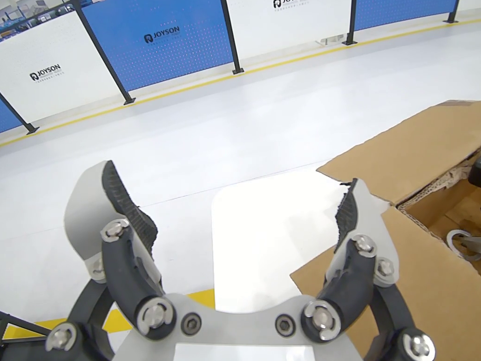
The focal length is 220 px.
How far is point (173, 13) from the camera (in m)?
2.291
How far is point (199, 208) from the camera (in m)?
1.318
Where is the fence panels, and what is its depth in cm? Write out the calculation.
Position in the image: (157, 40)
Edges: (102, 49), (223, 13)
Size in the image = √((223 − 102)² + (49 − 13)²) = 126 px
Physical size ≈ 139.7 cm
Distance = focal length × physical size / size in the image = 220 × 139.7 / 126 = 243.9 cm
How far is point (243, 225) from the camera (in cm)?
49.7
